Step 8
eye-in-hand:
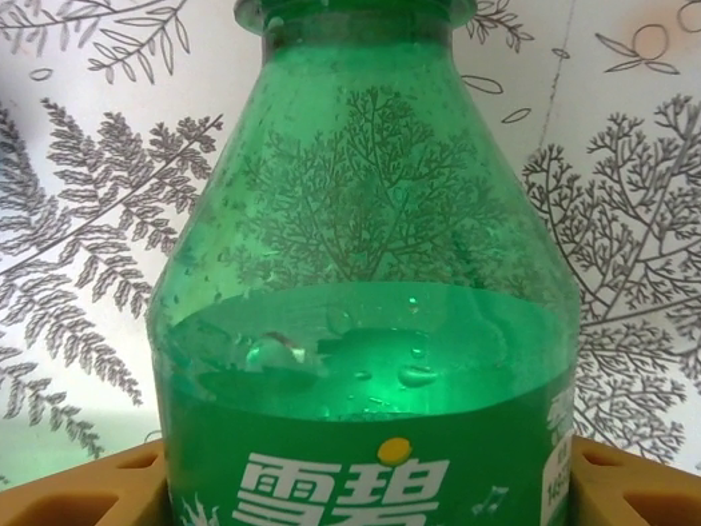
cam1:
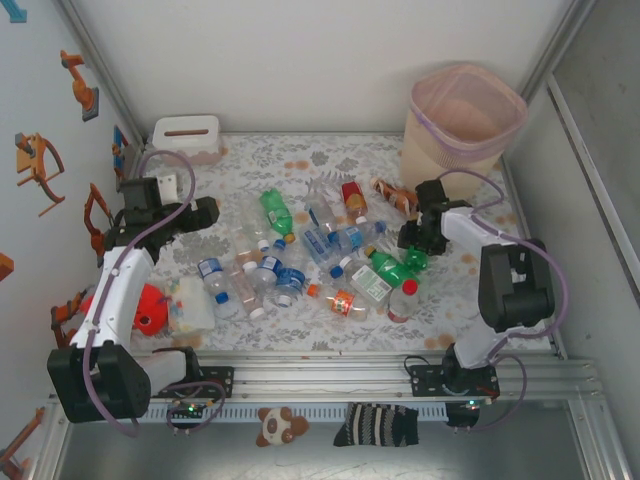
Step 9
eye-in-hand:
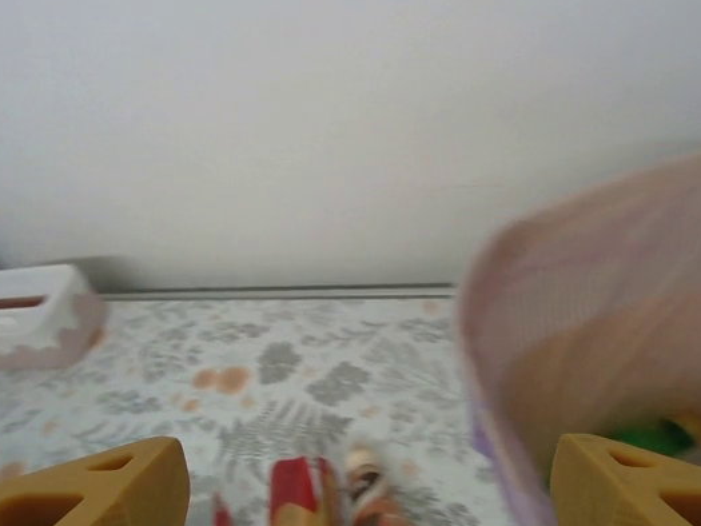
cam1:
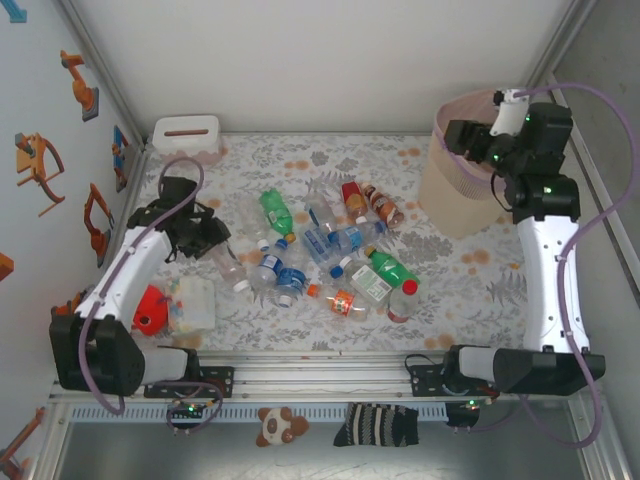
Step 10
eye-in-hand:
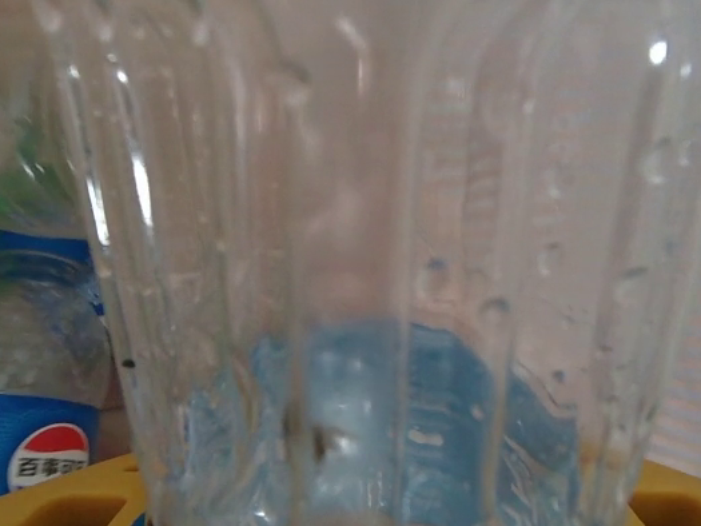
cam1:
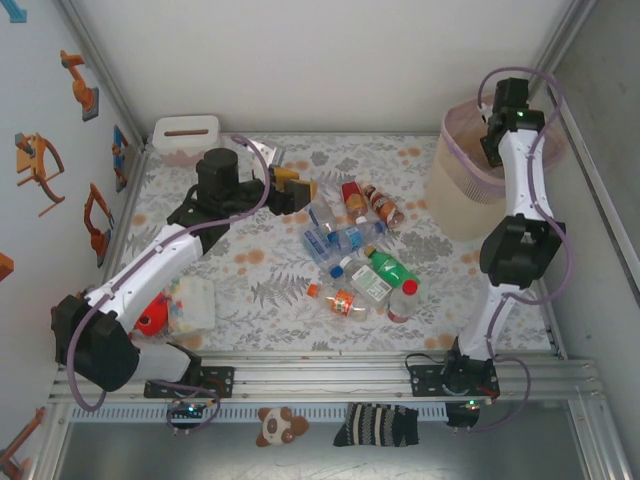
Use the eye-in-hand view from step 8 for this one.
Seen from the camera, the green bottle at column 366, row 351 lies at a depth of 2.2 in.
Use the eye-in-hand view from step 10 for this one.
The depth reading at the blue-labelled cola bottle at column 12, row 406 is 6.2 in.
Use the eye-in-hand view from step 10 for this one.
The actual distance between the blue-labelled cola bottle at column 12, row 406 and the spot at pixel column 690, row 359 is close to 10.4 in.
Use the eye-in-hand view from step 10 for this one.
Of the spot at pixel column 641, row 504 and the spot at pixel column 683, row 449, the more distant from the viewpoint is the spot at pixel column 683, row 449.
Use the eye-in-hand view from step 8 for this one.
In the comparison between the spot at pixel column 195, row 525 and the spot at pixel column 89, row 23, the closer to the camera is the spot at pixel column 195, row 525.
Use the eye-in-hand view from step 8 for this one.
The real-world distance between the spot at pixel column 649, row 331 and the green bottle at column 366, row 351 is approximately 3.3 in.
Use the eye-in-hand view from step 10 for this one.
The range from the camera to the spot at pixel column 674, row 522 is 2.8 in.
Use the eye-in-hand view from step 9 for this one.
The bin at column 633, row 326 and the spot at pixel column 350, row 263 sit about 16.8 in from each other.
